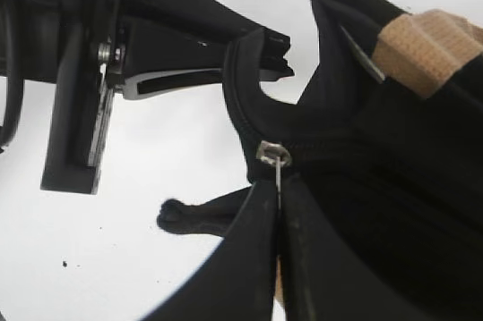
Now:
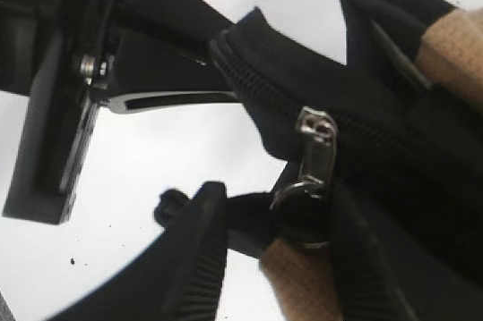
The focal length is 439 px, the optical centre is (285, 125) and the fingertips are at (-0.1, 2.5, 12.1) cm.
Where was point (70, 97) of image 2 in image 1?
[90, 82]
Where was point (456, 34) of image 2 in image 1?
[403, 33]
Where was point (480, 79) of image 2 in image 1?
[422, 66]
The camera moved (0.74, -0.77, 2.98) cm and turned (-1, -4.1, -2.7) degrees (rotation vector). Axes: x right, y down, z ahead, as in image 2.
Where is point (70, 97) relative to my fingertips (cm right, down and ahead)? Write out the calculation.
Same point in image 1: (90, 82)
Lens distortion: small
Corrected for the turn = (90, 82) rotated by (1, 4.1, 2.7) degrees = (128, 67)
Disparity in x = 128 - 70 = 58 px
Pixels from centre = 128 - 285 = -157 px
Depth = (focal length × move right - pixels from centre × move ahead) / disparity = (439 × 0.74 - (-157) × 2.98) / 58 = (324.86 - (-467.86)) / 58 = 792.72 / 58 = 13.7 cm
Right of the camera = (x - centre x) × depth / focal length = (70 - 285) × 13.7 / 439 = -6.7 cm
Down from the camera = (y - centre y) × depth / focal length = (97 - 125) × 13.7 / 439 = -0.9 cm
From the fingertips = (right, down, depth) - fingertips = (-6.7, -0.9, 13.7) - (-0.1, 2.5, 12.1) = (-6.6, -3.4, 1.6) cm
Between the fingers? no
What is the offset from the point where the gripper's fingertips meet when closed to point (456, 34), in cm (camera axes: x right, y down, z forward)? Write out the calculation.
Same point in image 1: (403, 33)
Lens distortion: small
Corrected for the turn = (403, 33) rotated by (1, 4.1, 2.7) degrees = (442, 29)
Disparity in x = 442 - 456 = -14 px
Pixels from centre = 442 - 285 = 157 px
Depth = (focal length × move right - pixels from centre × move ahead) / disparity = (439 × 0.74 - 157 × 2.98) / (-14) = (324.86 - 467.86) / (-14) = -143 / (-14) = 10.2 cm
Right of the camera = (x - centre x) × depth / focal length = (456 - 285) × 10.2 / 439 = 4.0 cm
Down from the camera = (y - centre y) × depth / focal length = (34 - 125) × 10.2 / 439 = -2.1 cm
From the fingertips = (right, down, depth) - fingertips = (4.0, -2.1, 10.2) - (-0.1, 2.5, 12.1) = (4.1, -4.6, -1.9) cm
Between the fingers? no
